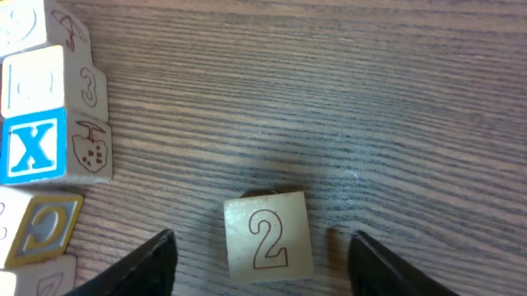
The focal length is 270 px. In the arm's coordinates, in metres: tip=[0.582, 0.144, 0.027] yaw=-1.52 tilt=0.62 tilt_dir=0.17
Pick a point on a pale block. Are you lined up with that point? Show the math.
Pale block: at (39, 213)
Spot straight below the gripper: (260, 244)
Gap right in the image ≈ -0.098 m
Gap up in the image ≈ 0.008 m
Image right, in the arm's axes = (cos(yaw), sin(yaw)) = (cos(-1.52), sin(-1.52)) = (0.051, -0.999)
Image up, in the arm's axes = (-sin(yaw), cos(yaw)) = (0.999, 0.051)
Move = gap right × image right + gap up × image up = -0.098 × (0.051, -0.999) + 0.008 × (0.999, 0.051) = (0.003, 0.098) m
New position = tip + move = (0.582, 0.144) + (0.003, 0.098) = (0.585, 0.242) m
Distance to move = √(0.003² + 0.098²) = 0.098 m
Lined up (within 0.02 m)? 0.098 ≥ 0.02, so no
